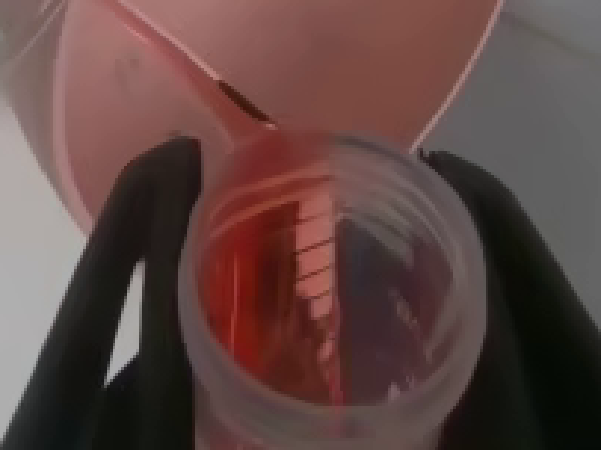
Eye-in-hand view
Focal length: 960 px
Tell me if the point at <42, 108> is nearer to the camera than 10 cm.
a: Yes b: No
b
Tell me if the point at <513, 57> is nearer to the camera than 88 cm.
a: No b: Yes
b
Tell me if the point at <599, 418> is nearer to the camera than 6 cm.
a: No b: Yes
a
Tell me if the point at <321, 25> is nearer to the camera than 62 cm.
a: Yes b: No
a
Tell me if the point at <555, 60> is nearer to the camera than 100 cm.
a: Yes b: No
a
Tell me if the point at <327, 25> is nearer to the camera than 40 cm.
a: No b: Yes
b
